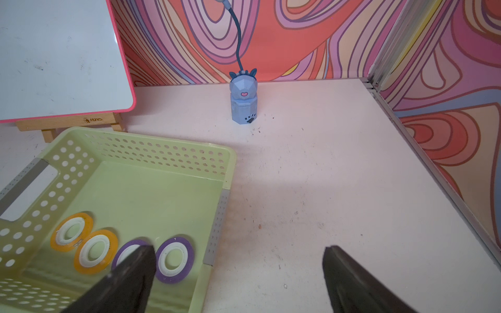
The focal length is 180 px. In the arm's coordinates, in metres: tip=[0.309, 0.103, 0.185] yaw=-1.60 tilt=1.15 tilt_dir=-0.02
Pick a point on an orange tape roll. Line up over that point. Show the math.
Orange tape roll: pixel (61, 245)
Where the gripper would land: (246, 287)
Error right in the image ≈ -0.275 m
Error up in the image ≈ 0.046 m
Image right, in the arm's axes = (cos(yaw), sin(yaw)) = (cos(-1.60), sin(-1.60)) = (-0.029, -1.000)
Image up, in the arm's axes = (-sin(yaw), cos(yaw)) = (1.000, -0.029)
Move = error right × image right + error up × image up = -0.275 × (-0.029, -1.000) + 0.046 × (1.000, -0.029) = (0.054, 0.274) m
Goal = tip + move = (0.309, 0.103) + (0.054, 0.274) = (0.363, 0.377) m
Length of the move = √(0.054² + 0.274²) = 0.279 m
Lined up before the move (within 0.02 m)? 0.279 ≥ 0.02, so no
